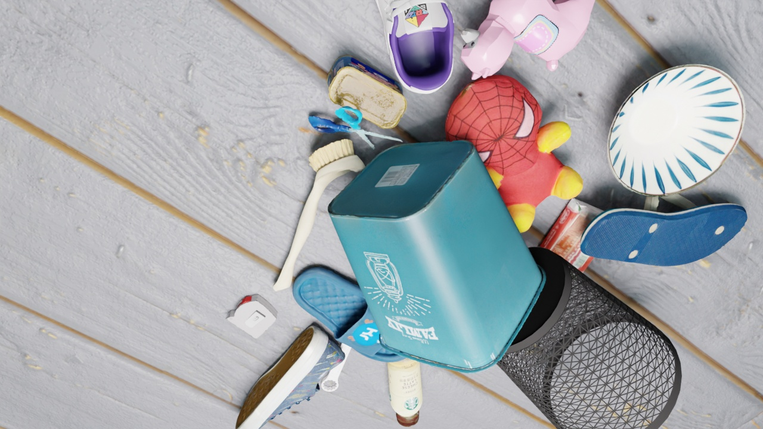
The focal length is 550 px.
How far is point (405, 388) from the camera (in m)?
0.89
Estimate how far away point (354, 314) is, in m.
0.80
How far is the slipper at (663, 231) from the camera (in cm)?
80.4
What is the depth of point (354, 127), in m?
0.69
